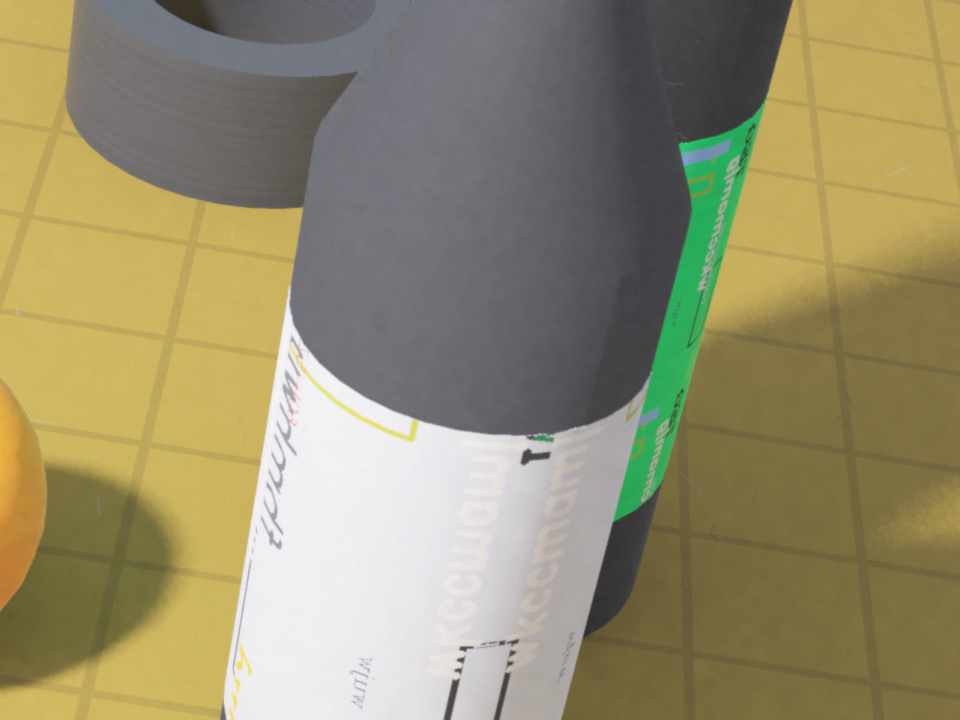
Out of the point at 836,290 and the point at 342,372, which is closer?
the point at 342,372

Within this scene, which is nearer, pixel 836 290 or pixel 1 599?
pixel 1 599

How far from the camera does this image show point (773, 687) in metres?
0.72

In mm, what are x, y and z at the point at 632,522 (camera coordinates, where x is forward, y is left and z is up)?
(709, -39, -42)

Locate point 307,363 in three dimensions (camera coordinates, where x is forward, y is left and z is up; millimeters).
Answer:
(550, 34, -1)

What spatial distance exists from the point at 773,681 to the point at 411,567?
0.19m

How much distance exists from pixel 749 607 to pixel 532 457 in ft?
0.71

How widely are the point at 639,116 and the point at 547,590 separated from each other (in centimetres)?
10.7

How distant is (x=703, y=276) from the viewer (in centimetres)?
66.8

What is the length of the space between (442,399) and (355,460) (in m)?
0.03

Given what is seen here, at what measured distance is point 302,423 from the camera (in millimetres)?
557

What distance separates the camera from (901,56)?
1018 mm

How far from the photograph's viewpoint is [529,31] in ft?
1.66

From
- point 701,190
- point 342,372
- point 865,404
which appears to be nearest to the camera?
point 342,372

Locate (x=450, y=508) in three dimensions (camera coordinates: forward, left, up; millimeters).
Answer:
(547, 6, -29)

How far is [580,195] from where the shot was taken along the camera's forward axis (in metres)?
0.52

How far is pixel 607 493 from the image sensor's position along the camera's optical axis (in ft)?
1.86

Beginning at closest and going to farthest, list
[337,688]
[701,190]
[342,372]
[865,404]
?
[342,372]
[337,688]
[701,190]
[865,404]

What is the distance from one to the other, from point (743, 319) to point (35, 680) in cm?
27.9

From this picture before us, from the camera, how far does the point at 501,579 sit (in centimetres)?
56.1

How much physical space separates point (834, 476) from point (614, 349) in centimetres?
27.8

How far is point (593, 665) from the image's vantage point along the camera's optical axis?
0.72 metres
